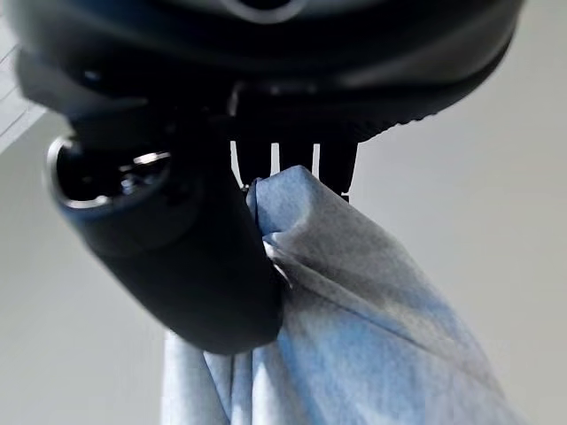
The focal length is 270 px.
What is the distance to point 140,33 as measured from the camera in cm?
4.6

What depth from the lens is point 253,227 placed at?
0.234 feet

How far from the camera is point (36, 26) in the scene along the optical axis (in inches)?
1.79

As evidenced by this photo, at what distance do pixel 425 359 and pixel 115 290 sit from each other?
2.048ft

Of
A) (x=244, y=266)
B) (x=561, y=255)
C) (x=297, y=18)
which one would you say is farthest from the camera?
(x=561, y=255)

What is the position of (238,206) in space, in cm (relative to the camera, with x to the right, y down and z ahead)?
(-1.1, -0.4, 6.5)

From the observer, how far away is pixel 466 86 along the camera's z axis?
0.066 metres

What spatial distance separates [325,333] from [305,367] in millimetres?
12

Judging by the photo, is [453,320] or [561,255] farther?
[561,255]

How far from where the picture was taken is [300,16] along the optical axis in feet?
0.159

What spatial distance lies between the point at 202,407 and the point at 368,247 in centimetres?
7.1

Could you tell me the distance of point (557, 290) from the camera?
0.341 metres

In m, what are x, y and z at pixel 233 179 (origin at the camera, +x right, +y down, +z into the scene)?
(-0.012, -0.010, 0.064)

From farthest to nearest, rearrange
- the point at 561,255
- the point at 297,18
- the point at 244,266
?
1. the point at 561,255
2. the point at 244,266
3. the point at 297,18

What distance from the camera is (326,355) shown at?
73 mm

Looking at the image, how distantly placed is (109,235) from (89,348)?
0.635 meters

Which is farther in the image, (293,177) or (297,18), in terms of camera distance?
(293,177)

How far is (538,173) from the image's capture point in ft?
1.275

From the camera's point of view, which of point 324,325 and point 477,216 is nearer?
point 324,325

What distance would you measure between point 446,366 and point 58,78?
107 millimetres

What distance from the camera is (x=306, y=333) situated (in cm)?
7.6

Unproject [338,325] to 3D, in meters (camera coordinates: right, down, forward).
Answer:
(0.015, 0.028, 0.073)

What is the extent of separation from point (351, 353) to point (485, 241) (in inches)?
16.60
